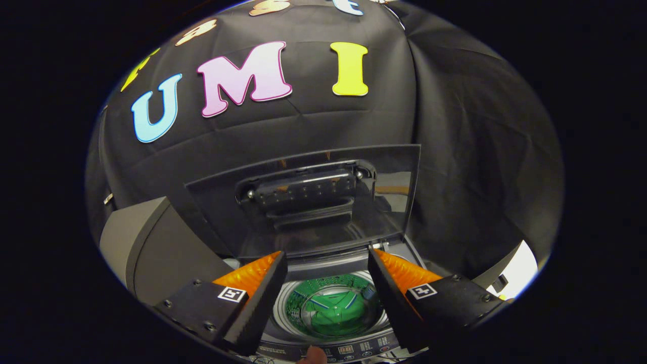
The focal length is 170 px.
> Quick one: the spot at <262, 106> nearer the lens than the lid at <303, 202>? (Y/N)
N
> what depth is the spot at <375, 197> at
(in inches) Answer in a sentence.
The spot at <375, 197> lies at roughly 10.2 inches from the camera.
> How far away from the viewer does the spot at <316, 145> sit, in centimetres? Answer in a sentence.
Seen from the camera, the spot at <316, 145> lies at a depth of 64.5 centimetres.
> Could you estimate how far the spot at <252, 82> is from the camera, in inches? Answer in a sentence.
Measured from the camera, the spot at <252, 82> is 17.1 inches away.
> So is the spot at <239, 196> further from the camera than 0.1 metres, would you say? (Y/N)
Y
